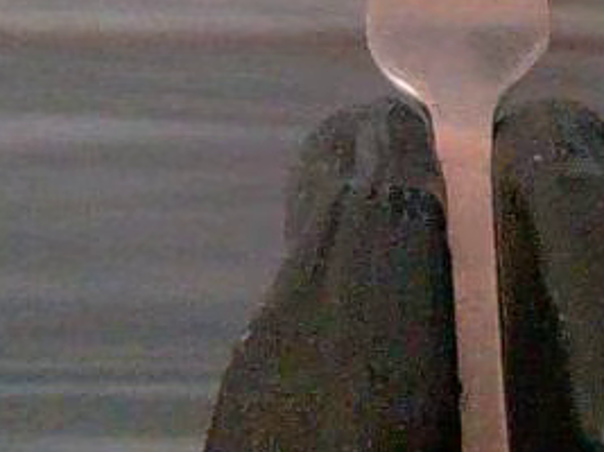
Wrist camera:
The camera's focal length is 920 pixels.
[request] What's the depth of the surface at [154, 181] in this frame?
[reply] 246 millimeters
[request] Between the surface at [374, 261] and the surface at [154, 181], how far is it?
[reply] 182 millimeters
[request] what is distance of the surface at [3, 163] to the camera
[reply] 252 millimeters
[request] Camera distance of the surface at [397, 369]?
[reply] 63 millimeters
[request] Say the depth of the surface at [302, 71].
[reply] 278 millimeters
